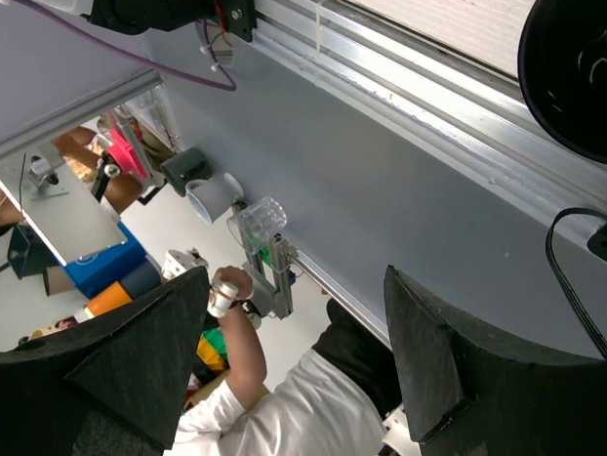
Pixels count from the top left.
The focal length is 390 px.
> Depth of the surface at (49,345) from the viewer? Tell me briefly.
The surface at (49,345) is at a depth of 74 mm.
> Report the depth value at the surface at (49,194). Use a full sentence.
The distance from the camera to the surface at (49,194) comes out to 925 mm.
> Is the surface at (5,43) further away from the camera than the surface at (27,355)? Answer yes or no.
yes
